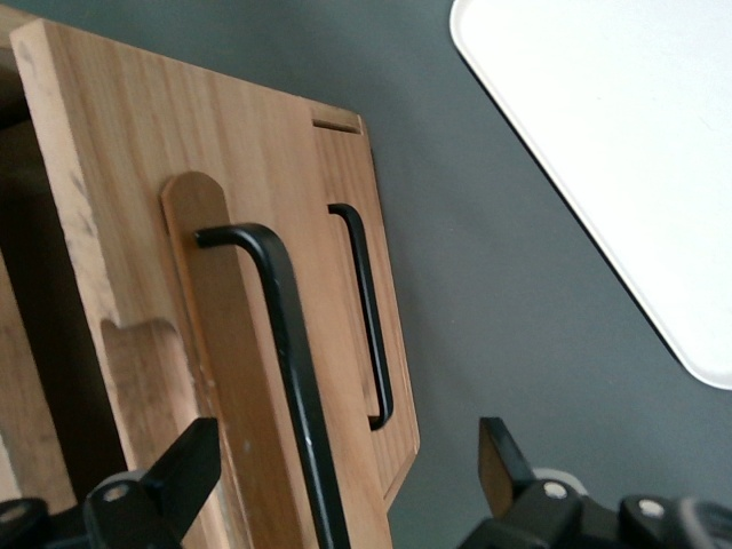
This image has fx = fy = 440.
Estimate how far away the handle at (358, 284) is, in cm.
32.4
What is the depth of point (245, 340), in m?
0.199
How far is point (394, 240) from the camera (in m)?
0.435
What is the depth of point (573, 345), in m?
0.389
